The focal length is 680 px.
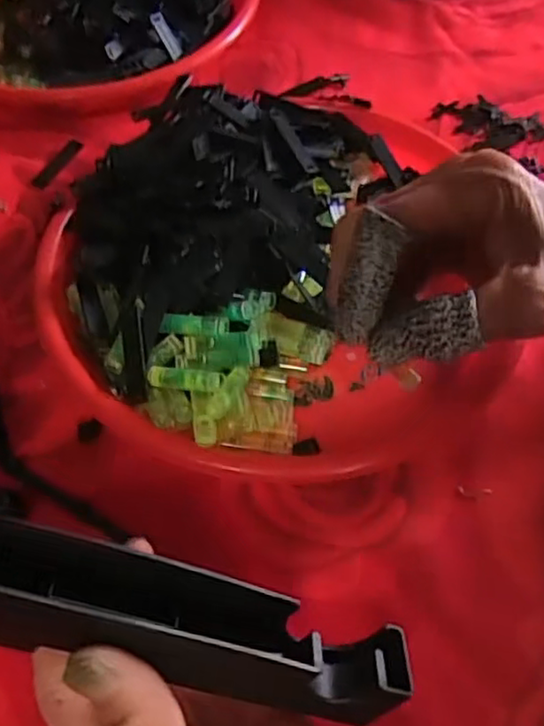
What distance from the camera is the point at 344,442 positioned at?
12.63 inches

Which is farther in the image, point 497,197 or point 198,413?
point 198,413

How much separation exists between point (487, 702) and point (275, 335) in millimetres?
186

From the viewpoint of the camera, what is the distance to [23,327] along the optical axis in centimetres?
36.8

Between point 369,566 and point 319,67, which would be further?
point 319,67

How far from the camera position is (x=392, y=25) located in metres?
0.505

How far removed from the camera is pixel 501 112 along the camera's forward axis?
1.502ft

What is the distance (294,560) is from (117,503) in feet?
0.286

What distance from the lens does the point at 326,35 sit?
50.4 centimetres

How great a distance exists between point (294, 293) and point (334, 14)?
283mm

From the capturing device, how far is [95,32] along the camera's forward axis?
466 millimetres

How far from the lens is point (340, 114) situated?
0.418 metres

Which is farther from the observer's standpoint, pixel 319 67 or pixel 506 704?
pixel 319 67

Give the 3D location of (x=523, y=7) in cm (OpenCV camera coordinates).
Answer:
(19.7, -27.8, 53.2)

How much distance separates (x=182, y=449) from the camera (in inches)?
11.74

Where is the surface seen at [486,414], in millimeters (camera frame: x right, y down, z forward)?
(104, 25, 330)

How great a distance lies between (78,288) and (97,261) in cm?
1.7

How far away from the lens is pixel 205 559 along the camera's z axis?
30.8cm

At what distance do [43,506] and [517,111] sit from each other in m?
0.390

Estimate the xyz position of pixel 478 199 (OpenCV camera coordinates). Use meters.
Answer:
(0.073, -0.058, 0.242)

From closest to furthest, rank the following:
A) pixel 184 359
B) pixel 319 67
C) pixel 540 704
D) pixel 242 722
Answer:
pixel 242 722 < pixel 540 704 < pixel 184 359 < pixel 319 67

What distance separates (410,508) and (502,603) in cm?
5.5

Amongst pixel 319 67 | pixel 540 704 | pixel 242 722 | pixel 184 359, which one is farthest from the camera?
pixel 319 67
